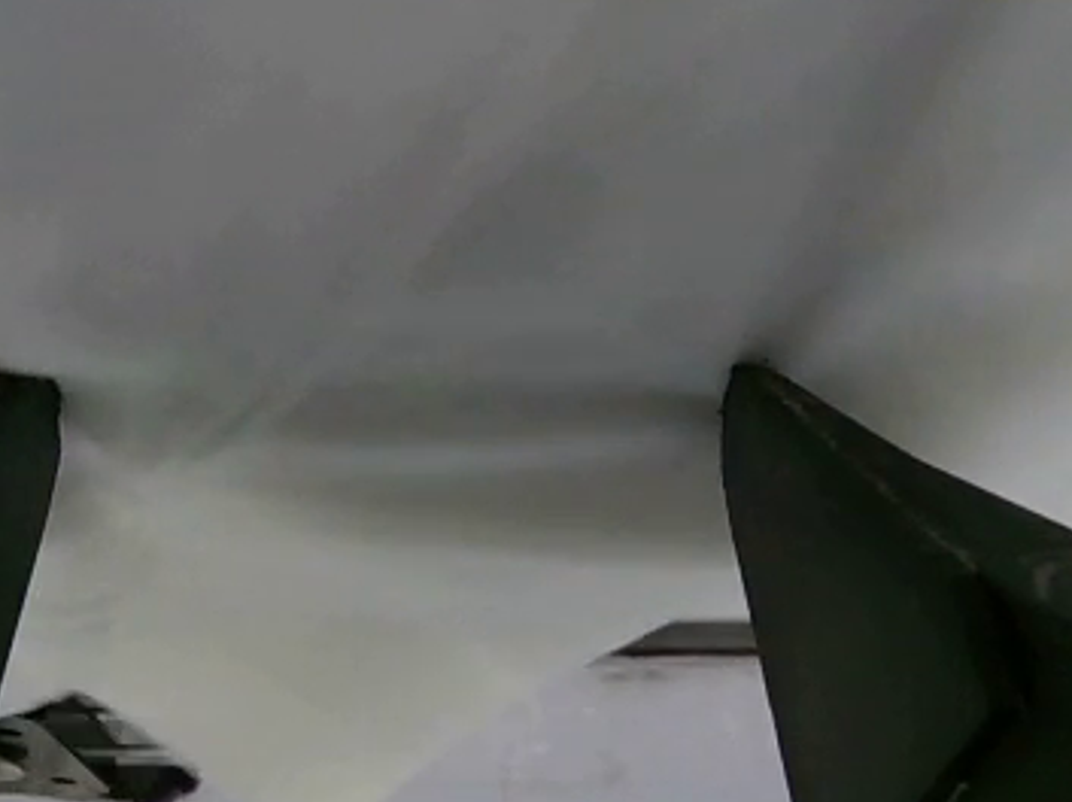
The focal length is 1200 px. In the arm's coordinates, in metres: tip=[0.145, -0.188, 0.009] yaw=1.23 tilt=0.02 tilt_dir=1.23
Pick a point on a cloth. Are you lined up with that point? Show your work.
Cloth: pixel (365, 1)
Going straight down, the gripper lands at: (383, 391)
Offset right in the picture ≈ 0.001 m
Offset up in the picture ≈ 0.063 m
Picture right, in the arm's axes = (cos(yaw), sin(yaw)) = (cos(1.23), sin(1.23)) = (0.334, 0.942)
Picture up, in the arm's axes = (-sin(yaw), cos(yaw)) = (-0.942, 0.334)
Move = offset right · picture right + offset up · picture up = 0.001 · (0.334, 0.942) + 0.063 · (-0.942, 0.334) = (-0.059, 0.022) m
Goal = tip + move = (0.145, -0.188) + (-0.059, 0.022) = (0.086, -0.166) m
Length of the move = √((-0.059)² + 0.022²) = 0.063 m
Lined up (within 0.02 m)? 0.063 ≥ 0.02, so no
